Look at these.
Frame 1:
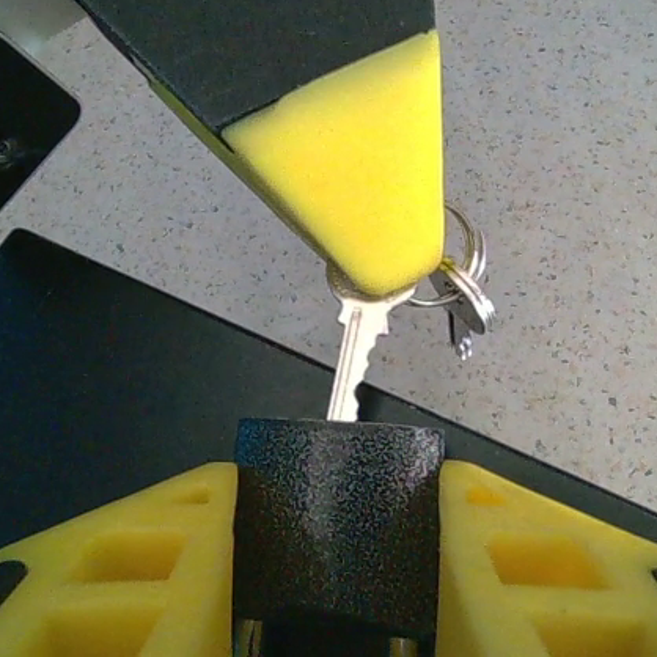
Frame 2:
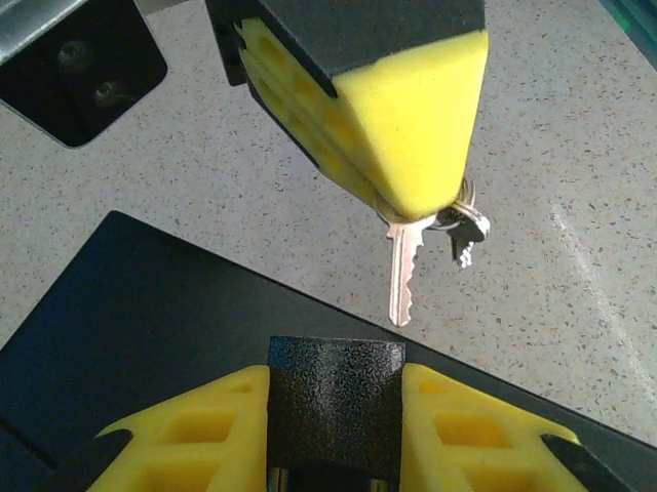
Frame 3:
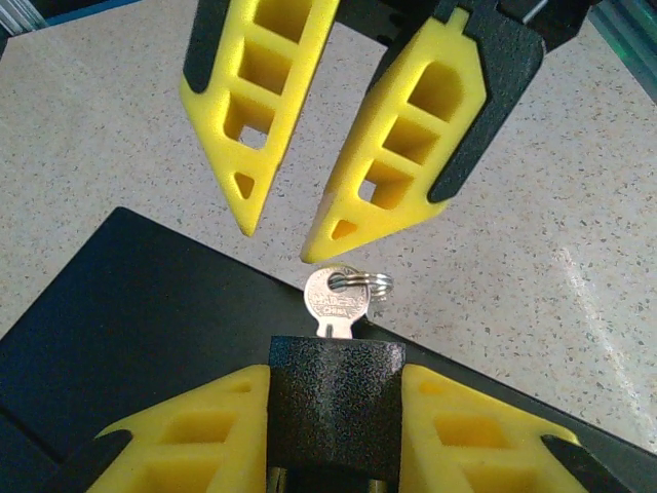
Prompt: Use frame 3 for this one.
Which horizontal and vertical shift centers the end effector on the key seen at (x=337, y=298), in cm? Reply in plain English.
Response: It needs 0.1 cm to the right and 1.6 cm up.

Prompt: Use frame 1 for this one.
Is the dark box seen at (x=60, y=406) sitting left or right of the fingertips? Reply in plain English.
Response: The answer is left.

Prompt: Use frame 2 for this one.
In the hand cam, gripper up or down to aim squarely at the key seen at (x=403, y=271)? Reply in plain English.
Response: Go up to aim at the key seen at (x=403, y=271).

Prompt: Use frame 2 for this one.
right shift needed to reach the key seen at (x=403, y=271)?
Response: Yep

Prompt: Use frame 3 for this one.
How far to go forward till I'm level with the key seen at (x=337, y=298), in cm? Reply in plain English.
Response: Approx. 1.6 cm.

